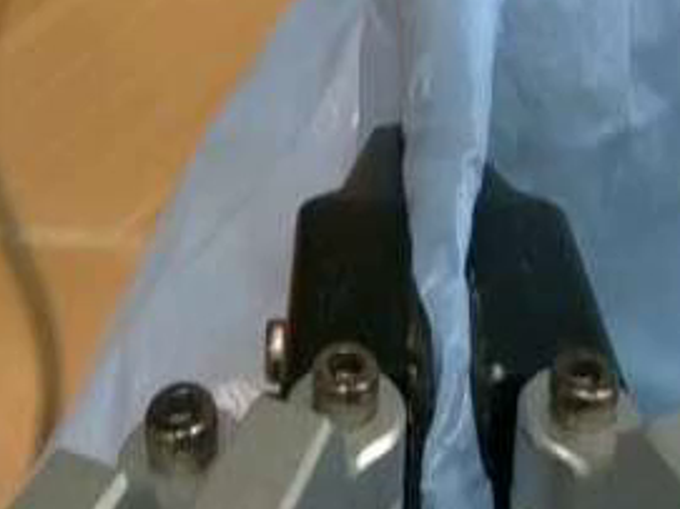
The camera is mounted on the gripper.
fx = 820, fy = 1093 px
**How far into the scene is pixel [46, 176], counting from the camera? No need to be exact. Write numbers in words.**
Forty-seven centimetres.

**How far into the scene is pixel [6, 470], counting from the camera? No need to be exact. Write numbers in words.**
Forty-one centimetres.

**How far into the scene is pixel [13, 146], counting from the camera? No need to be exact. Write numbers in words.**
Forty-eight centimetres.

**How far into the scene is pixel [43, 334], counting from the camera? No need to be exact. Write numbers in words.**
Forty-four centimetres.

